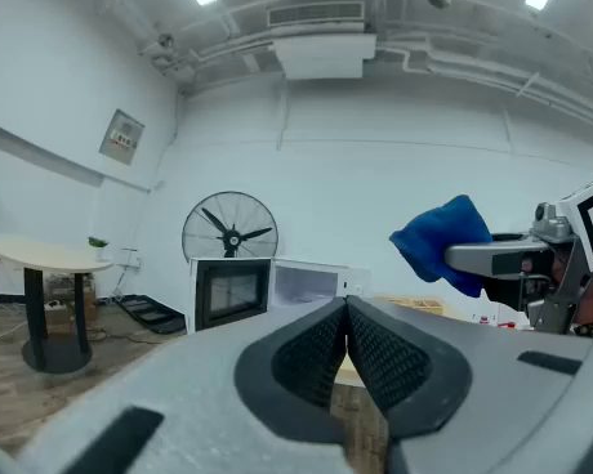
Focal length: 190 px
Question: please estimate depth for the point at column 490, row 134
Answer: around 1.21 meters

Question: please estimate depth for the point at column 188, row 56
Answer: around 1.72 meters

Question: please estimate depth for the point at column 196, row 129
Answer: around 2.37 meters

Question: please estimate depth for the point at column 178, row 246
Answer: around 2.30 meters

Question: please estimate depth for the point at column 261, row 204
Answer: around 1.67 meters

